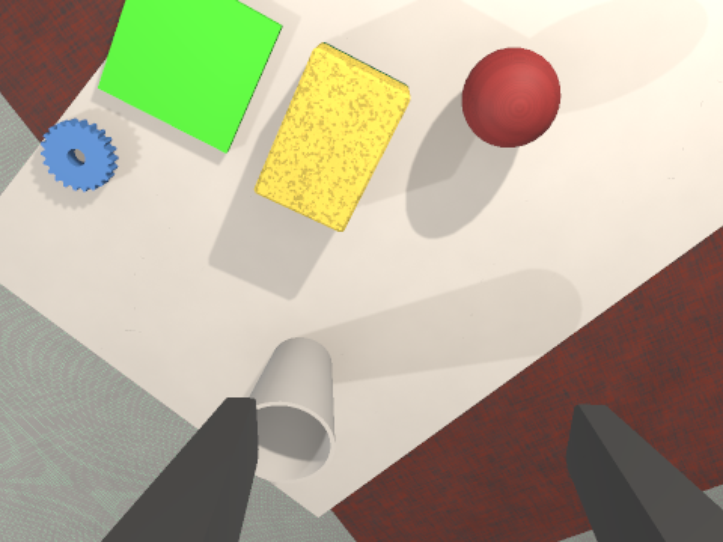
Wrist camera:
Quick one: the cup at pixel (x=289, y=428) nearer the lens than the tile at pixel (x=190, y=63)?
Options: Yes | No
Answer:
No
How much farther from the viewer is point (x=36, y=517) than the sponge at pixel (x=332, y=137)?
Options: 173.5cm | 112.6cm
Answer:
112.6cm
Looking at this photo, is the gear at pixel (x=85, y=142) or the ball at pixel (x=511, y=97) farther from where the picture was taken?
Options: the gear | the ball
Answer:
the gear
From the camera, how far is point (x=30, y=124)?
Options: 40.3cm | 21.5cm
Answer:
40.3cm
